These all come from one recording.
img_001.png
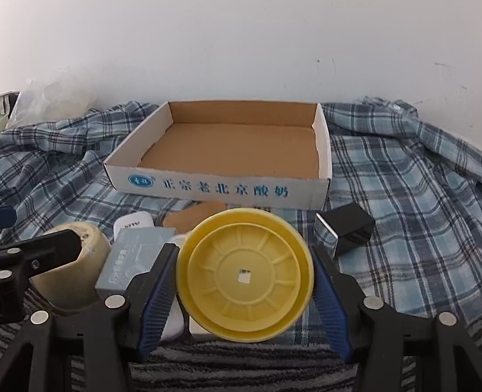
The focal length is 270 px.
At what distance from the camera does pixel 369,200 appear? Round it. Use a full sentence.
The image puts pixel 369,200 at a depth of 26 cm.
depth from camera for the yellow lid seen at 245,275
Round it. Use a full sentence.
The yellow lid seen at 245,275 appears at a camera distance of 11 cm.
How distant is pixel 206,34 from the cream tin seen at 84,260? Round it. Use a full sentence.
The distance from the cream tin seen at 84,260 to pixel 206,34 is 41 cm.
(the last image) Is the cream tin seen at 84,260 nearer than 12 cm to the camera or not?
no
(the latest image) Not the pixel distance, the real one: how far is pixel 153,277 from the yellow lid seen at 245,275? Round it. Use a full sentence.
The distance from pixel 153,277 to the yellow lid seen at 245,275 is 4 cm.
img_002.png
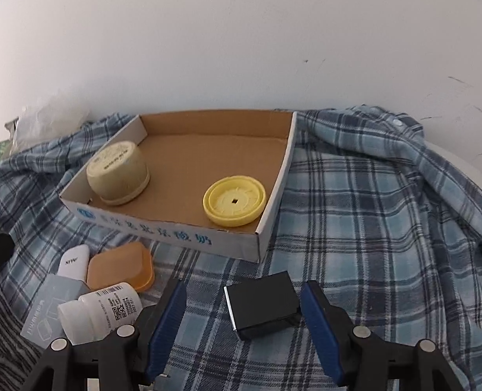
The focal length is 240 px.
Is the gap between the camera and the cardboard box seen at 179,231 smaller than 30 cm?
yes
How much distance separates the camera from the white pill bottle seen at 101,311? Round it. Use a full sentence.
The range from the camera to the white pill bottle seen at 101,311 is 12 cm.
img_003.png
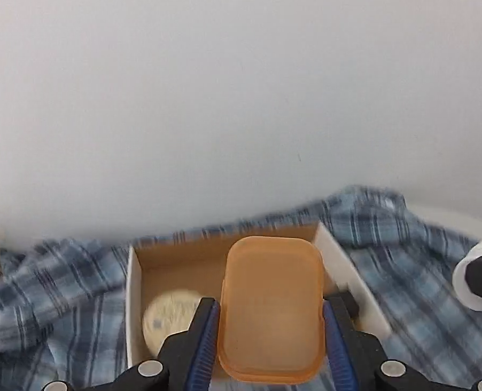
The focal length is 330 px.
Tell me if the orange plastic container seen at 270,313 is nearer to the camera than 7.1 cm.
no
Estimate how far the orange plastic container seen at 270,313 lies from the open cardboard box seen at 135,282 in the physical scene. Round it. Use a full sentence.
The orange plastic container seen at 270,313 lies at a distance from the open cardboard box seen at 135,282 of about 26 cm.
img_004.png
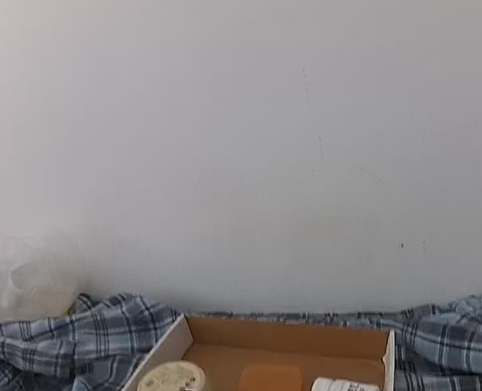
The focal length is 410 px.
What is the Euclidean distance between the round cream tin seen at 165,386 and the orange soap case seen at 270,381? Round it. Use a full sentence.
In the real scene, the round cream tin seen at 165,386 and the orange soap case seen at 270,381 are separated by 10 cm, point to point.
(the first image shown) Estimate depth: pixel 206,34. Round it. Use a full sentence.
From the lens, pixel 206,34 is about 40 cm away.
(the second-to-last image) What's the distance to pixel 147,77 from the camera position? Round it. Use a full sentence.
The distance from the camera to pixel 147,77 is 35 cm.
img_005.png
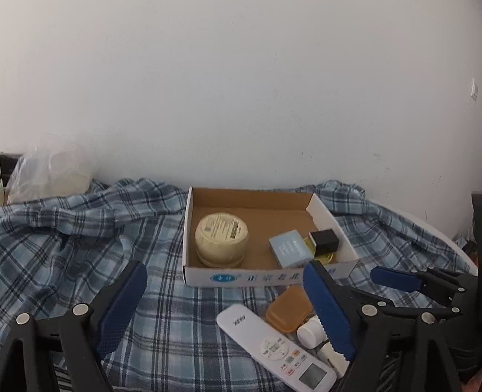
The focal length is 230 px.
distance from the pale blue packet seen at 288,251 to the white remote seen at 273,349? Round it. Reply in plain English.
Straight-line distance, the pale blue packet seen at 288,251 to the white remote seen at 273,349: 15 cm.
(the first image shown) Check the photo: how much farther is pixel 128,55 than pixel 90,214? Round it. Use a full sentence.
The camera's distance to pixel 128,55 is greater than its distance to pixel 90,214 by 16 cm.
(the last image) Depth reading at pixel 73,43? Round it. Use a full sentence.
The distance from the camera to pixel 73,43 is 26 cm.
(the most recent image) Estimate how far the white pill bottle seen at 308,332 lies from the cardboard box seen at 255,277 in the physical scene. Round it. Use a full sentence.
From the cardboard box seen at 255,277 to the white pill bottle seen at 308,332 it is 9 cm.
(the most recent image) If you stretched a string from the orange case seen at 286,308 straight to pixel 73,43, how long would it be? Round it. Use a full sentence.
From the orange case seen at 286,308 to pixel 73,43 it is 55 cm.
